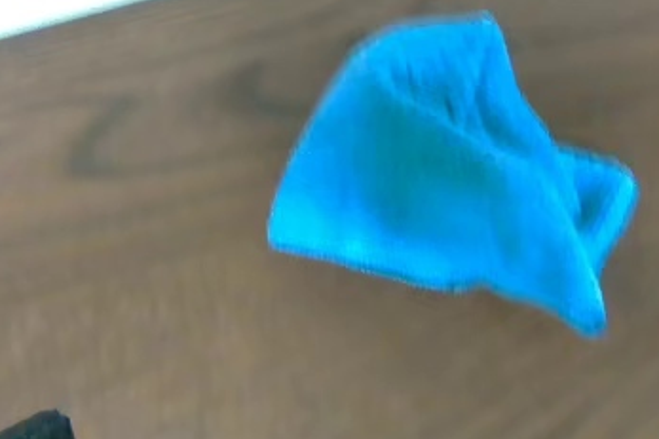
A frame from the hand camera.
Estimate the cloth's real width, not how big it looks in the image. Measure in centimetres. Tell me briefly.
The cloth: about 16.3 centimeters.
